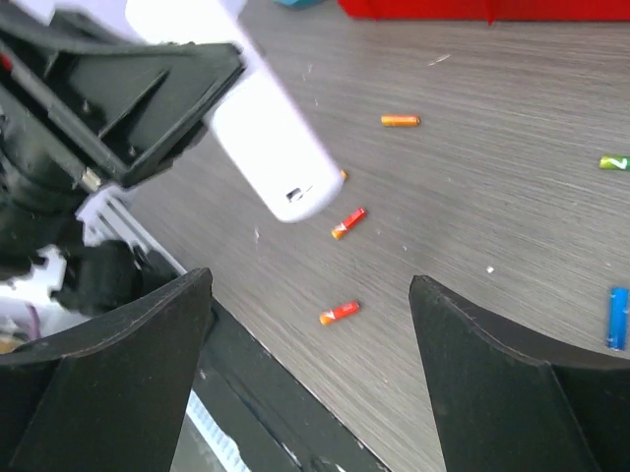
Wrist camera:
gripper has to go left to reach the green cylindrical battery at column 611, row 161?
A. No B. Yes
A. No

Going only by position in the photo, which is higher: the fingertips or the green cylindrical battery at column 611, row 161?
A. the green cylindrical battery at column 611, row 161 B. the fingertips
A. the green cylindrical battery at column 611, row 161

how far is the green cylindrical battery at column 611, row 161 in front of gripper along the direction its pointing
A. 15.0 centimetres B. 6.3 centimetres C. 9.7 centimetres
A. 15.0 centimetres

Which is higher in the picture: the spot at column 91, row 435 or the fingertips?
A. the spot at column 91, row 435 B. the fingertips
B. the fingertips

